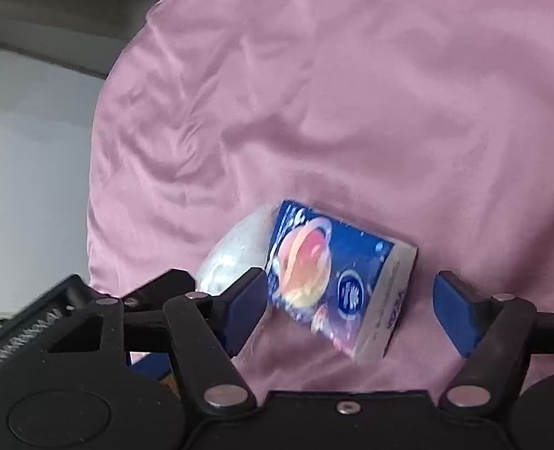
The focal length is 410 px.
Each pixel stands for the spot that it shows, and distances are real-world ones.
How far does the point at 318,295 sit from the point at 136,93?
354 millimetres

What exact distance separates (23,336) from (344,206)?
0.146m

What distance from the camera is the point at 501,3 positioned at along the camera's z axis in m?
0.127

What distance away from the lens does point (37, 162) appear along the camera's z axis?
130.6 centimetres

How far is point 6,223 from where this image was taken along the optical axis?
1211 mm

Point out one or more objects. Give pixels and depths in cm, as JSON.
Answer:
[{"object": "blue tissue pack", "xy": [342, 277], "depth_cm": 16.3}]

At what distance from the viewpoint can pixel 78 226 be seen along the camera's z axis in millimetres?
1394

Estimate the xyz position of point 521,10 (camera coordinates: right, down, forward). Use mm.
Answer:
(90, -80, 120)

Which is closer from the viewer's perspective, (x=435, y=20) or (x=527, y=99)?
(x=527, y=99)

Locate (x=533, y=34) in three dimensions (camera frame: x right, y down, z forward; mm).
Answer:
(92, -68, 117)

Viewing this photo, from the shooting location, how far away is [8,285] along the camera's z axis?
1.194 m

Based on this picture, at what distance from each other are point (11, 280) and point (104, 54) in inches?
34.01

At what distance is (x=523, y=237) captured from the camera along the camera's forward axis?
122mm

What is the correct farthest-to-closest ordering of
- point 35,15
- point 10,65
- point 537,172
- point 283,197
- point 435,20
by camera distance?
point 10,65 → point 35,15 → point 283,197 → point 435,20 → point 537,172

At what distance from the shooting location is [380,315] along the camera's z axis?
157 millimetres

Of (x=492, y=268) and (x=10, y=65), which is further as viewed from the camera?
(x=10, y=65)

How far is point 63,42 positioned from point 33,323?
1.479 m

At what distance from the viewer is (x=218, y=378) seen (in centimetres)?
6.7
